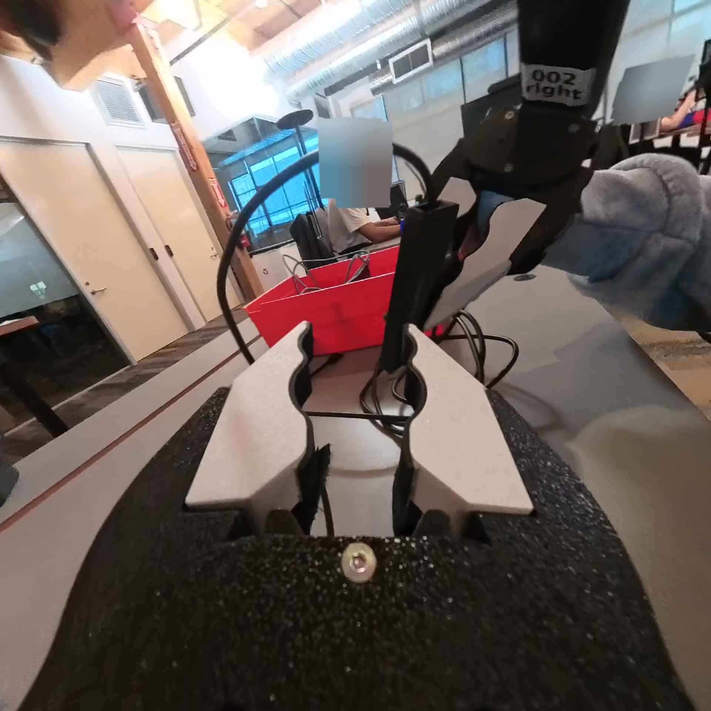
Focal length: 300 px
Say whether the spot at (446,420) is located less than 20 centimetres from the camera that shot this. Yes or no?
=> yes
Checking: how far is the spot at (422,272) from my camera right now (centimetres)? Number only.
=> 16.1
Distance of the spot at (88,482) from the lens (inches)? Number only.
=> 13.1
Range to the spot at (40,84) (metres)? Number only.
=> 3.028
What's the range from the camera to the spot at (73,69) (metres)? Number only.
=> 3.025
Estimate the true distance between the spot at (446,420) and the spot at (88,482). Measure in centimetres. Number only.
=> 42.8
